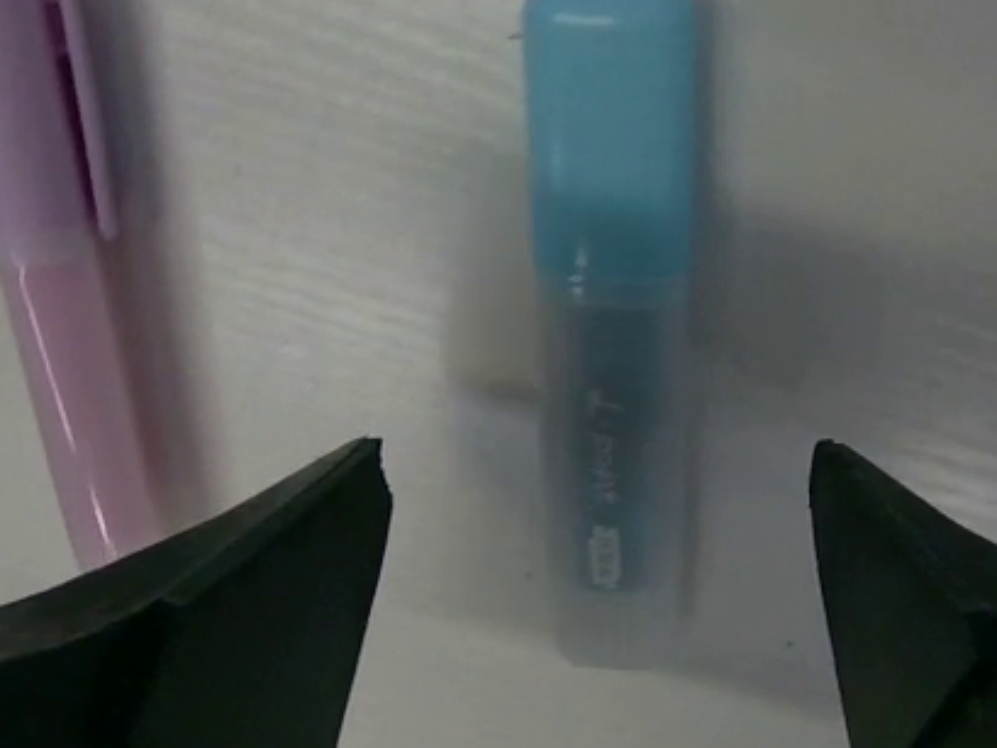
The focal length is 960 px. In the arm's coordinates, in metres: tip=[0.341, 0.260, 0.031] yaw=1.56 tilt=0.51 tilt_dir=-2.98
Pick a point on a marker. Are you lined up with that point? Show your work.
Marker: pixel (3, 8)
Spot straight below the gripper: (598, 455)
Error right in the image ≈ -0.081 m
Error up in the image ≈ 0.067 m
Image right, in the arm's axes = (cos(yaw), sin(yaw)) = (cos(1.56), sin(1.56)) = (0.011, 1.000)
Image up, in the arm's axes = (-sin(yaw), cos(yaw)) = (-1.000, 0.011)
Move = error right × image right + error up × image up = -0.081 × (0.011, 1.000) + 0.067 × (-1.000, 0.011) = (-0.068, -0.080) m
Target = tip + move = (0.341, 0.260) + (-0.068, -0.080) = (0.273, 0.180) m
Length of the move = √((-0.068)² + (-0.080)²) = 0.105 m
Lined up (within 0.02 m)? 0.105 ≥ 0.02, so no
